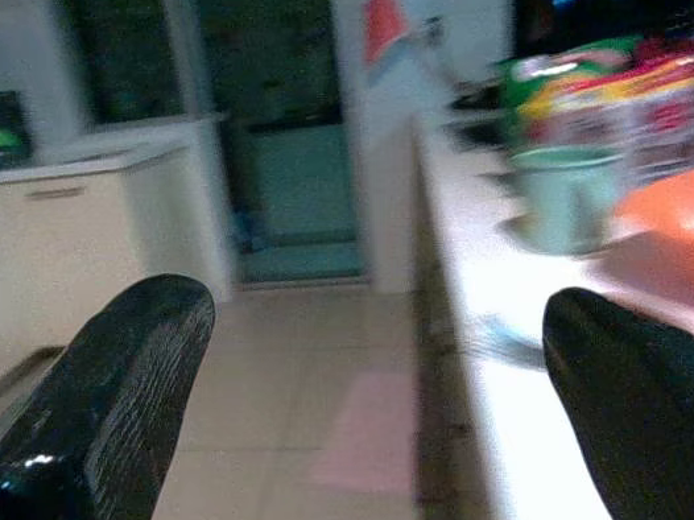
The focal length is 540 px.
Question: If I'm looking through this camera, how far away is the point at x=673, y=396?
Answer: ~6.7 centimetres

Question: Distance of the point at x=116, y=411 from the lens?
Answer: ~6.2 centimetres

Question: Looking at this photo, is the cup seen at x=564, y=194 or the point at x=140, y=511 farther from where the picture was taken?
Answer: The cup seen at x=564, y=194

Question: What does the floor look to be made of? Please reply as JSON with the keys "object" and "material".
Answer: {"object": "floor", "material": "tile"}

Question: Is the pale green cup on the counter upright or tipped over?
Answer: Upright

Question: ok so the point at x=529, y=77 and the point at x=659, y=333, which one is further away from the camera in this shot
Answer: The point at x=529, y=77

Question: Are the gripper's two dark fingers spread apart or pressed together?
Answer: Spread apart (open)

